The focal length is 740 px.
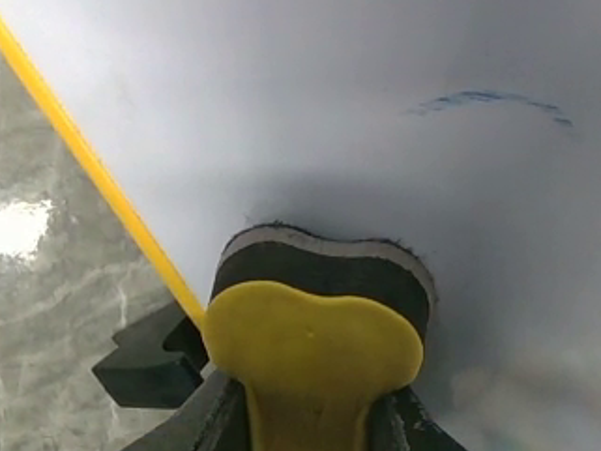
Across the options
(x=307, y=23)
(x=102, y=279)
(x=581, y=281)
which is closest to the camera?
(x=307, y=23)

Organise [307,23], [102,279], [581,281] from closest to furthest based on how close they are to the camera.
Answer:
[307,23] → [581,281] → [102,279]

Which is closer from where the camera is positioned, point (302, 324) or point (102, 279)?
point (302, 324)

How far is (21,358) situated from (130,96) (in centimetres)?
9.6

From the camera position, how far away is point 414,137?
11.7cm

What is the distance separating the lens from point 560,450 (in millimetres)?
152

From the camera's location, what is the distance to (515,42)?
110 mm

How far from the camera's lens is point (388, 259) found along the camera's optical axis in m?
0.124

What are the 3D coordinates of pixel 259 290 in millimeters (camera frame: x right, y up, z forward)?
(-6, -10, 113)

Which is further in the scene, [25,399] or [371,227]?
[25,399]

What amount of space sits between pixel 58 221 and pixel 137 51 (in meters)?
0.075

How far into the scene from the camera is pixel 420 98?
0.114m

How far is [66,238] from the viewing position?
0.181m

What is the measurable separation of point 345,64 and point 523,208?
1.54 inches

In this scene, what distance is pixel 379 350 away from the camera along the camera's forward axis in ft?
0.383

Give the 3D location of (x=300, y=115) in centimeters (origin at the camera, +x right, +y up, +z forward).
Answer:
(0.0, 1.7, 11.8)

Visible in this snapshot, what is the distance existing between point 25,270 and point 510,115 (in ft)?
0.405

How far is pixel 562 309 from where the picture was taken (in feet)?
0.441

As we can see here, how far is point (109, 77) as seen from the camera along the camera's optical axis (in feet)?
0.399

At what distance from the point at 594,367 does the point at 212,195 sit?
0.271 ft

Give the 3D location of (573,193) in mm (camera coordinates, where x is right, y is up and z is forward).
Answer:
(47, 5, 123)

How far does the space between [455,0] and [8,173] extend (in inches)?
4.47

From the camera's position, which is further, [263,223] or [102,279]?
[102,279]
